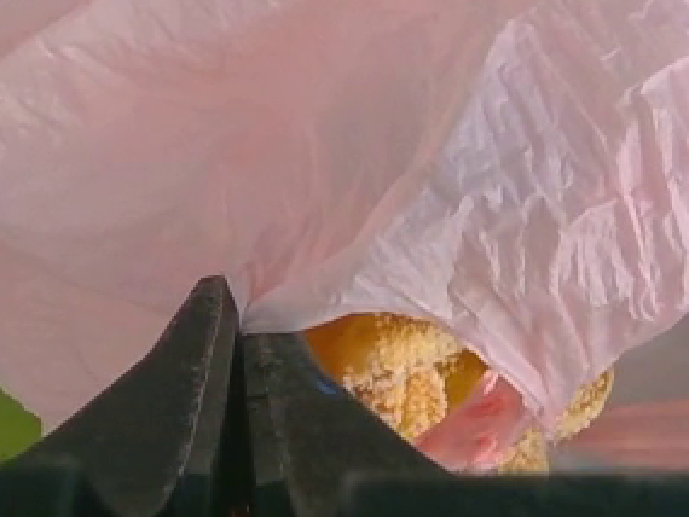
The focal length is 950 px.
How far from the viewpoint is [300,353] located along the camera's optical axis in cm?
11.2

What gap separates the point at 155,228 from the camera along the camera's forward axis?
149 mm

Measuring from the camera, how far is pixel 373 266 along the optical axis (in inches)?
5.22

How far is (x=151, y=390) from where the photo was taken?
0.325 ft

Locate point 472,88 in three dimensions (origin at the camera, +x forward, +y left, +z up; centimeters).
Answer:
(14.2, -1.9, 2.5)

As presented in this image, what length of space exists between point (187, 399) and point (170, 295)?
0.054 m

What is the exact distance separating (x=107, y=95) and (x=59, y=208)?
0.79 inches

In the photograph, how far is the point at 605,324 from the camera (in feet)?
0.501

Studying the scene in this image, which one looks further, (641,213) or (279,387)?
(641,213)

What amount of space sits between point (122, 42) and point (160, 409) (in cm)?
7.6

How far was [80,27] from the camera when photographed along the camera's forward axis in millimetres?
147

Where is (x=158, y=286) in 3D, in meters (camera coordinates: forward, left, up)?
(0.149, 0.030, -0.004)

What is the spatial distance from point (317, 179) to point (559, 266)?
0.128 ft

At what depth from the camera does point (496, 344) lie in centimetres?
14.7

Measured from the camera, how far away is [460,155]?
0.458 ft

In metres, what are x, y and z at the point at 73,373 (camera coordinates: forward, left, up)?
(0.154, 0.045, -0.019)

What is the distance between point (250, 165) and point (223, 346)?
0.042 m

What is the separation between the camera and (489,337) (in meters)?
0.146

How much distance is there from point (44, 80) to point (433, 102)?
6.2 centimetres
